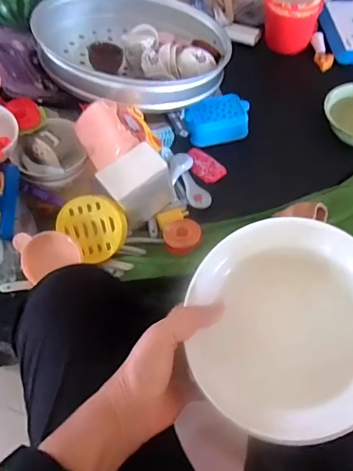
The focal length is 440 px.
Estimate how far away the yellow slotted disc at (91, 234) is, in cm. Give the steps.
Opposite edges: (69, 200), (116, 253)
Physical size ≈ 10.5 cm
Size in pixels = √((116 − 69)² + (253 − 200)²) = 71 px
Depth = focal length × physical size ÷ size in pixels = 440 × 10.5 ÷ 71 = 65.1 cm
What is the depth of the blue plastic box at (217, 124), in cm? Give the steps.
Opposite edges: (184, 120), (249, 120)
Physical size ≈ 12.9 cm
Size in pixels = 249 − 184 = 65 px
Depth = focal length × physical size ÷ size in pixels = 440 × 12.9 ÷ 65 = 87.3 cm
